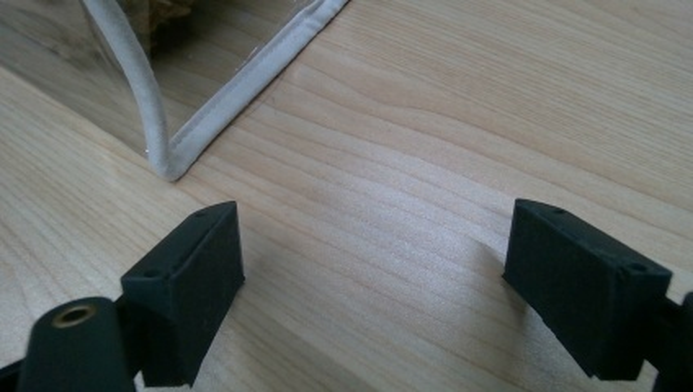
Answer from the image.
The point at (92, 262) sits 10.7 centimeters from the camera.
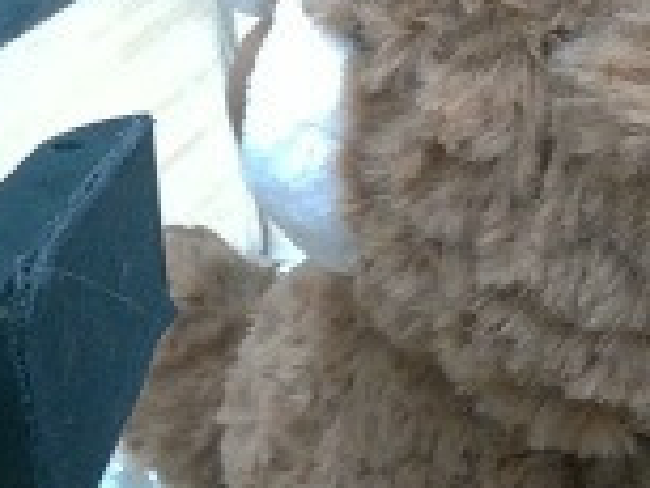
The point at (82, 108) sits 49.5 centimeters from the camera.
